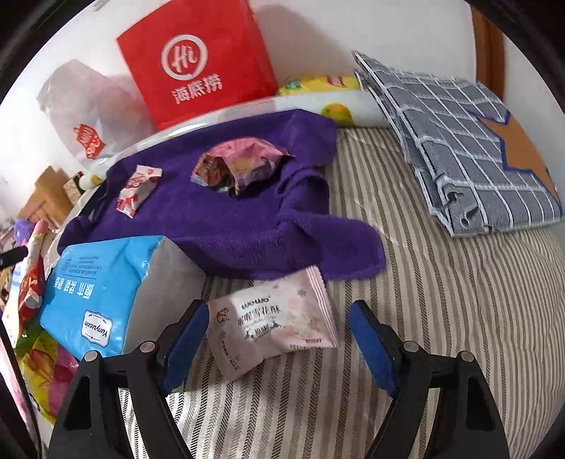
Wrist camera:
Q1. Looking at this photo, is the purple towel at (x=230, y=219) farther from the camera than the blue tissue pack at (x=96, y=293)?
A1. Yes

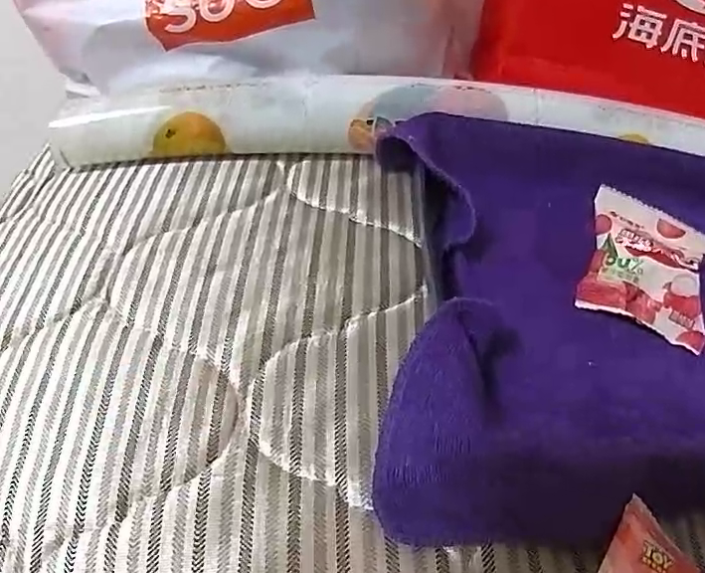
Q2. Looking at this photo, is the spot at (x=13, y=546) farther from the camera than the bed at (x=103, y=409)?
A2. No

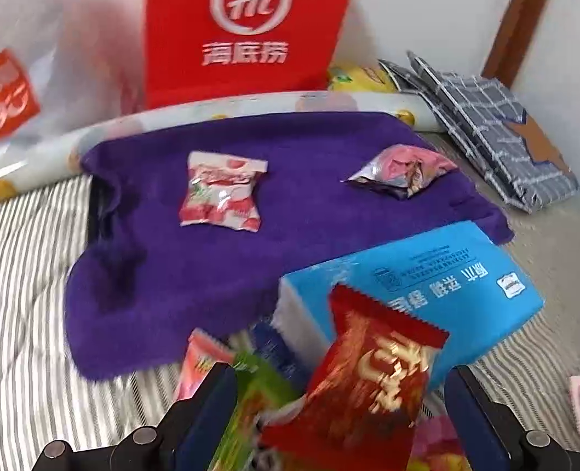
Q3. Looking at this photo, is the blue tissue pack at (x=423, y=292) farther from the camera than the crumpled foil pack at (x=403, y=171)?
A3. No

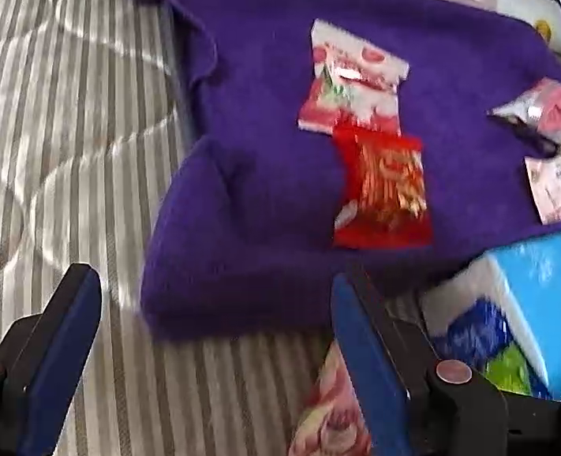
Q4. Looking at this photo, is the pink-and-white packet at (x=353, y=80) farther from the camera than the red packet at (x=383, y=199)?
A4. Yes

